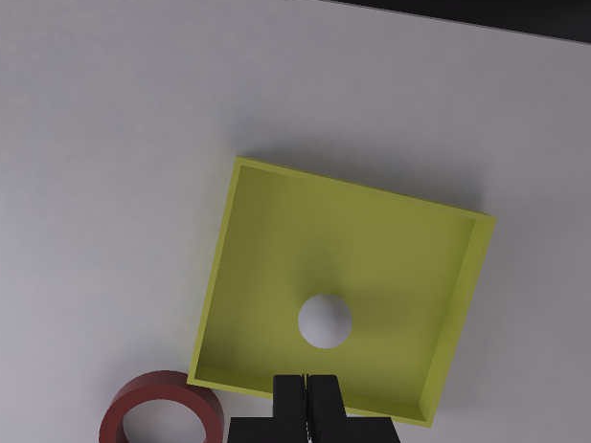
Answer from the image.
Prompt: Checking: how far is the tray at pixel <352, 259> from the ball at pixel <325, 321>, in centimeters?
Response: 6.4 cm

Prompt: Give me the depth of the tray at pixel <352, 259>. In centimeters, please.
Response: 43.4 cm

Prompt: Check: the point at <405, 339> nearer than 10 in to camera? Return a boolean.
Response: False

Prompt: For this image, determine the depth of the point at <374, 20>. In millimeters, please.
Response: 401 mm

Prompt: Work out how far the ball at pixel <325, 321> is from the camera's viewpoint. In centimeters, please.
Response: 39.7 cm

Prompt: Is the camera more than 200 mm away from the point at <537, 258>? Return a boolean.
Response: True

